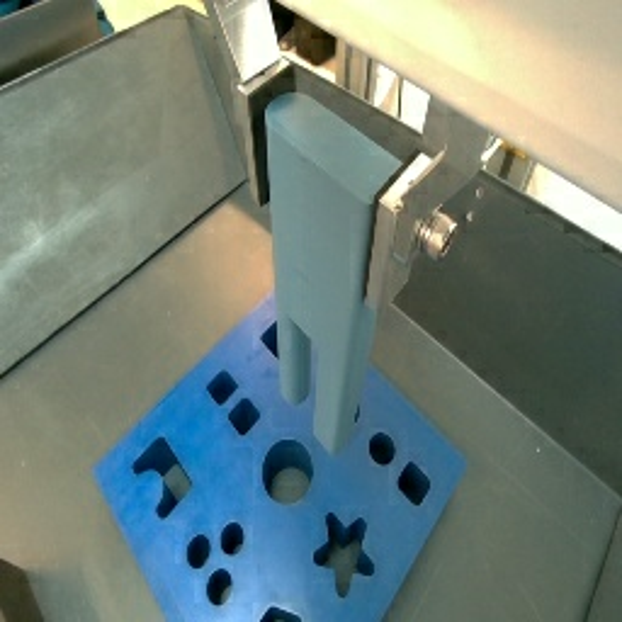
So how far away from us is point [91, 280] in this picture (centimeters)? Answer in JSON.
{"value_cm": 47.0}

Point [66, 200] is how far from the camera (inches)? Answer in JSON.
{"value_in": 18.2}

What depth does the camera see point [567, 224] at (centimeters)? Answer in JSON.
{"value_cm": 29.7}

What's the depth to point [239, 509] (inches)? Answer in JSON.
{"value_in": 12.1}

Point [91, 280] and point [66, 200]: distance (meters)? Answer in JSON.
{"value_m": 0.078}

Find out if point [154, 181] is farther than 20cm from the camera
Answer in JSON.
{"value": true}

